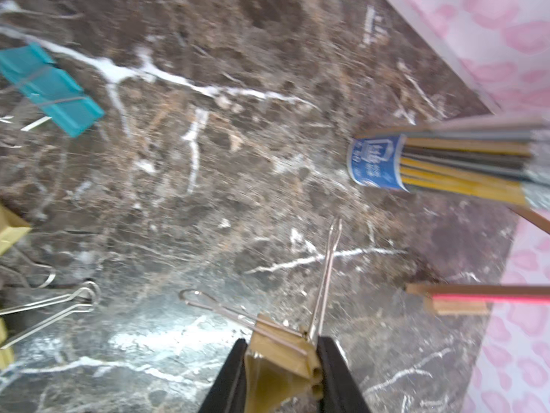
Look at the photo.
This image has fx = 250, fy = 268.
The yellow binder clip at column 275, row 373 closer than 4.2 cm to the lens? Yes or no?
no
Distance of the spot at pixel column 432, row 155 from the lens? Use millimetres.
The camera is 221 mm from the spot at pixel column 432, row 155.
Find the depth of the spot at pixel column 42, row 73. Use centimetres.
I'd estimate 16.9 cm.
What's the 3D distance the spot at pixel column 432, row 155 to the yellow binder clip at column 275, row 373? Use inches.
Close to 8.7 in.
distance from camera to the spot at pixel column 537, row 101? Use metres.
Maybe 0.445 m.
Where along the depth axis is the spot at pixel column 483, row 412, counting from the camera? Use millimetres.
About 652 mm.
